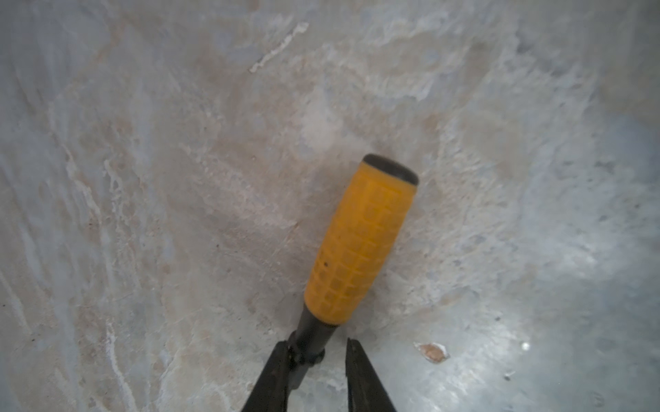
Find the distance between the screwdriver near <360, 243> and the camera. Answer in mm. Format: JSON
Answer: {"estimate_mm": 74}
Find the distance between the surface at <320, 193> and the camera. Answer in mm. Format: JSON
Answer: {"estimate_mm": 97}
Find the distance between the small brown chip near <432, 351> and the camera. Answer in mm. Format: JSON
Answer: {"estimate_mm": 95}
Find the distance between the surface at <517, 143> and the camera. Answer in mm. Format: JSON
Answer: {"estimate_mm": 77}
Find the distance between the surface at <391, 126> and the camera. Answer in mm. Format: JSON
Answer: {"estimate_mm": 86}
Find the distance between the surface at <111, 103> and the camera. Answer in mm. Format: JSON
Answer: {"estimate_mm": 119}
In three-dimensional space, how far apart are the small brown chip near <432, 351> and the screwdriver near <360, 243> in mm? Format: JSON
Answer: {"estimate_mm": 59}
